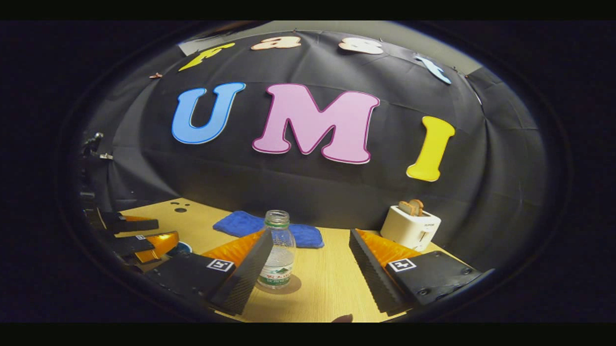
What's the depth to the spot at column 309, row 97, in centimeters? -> 52.0 centimeters
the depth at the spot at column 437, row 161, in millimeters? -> 528 millimeters
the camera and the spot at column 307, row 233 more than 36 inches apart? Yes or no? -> no
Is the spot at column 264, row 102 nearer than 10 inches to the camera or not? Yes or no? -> no
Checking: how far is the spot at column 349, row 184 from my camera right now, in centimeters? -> 55.8 centimeters
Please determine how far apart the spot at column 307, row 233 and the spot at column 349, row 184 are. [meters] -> 0.242 meters
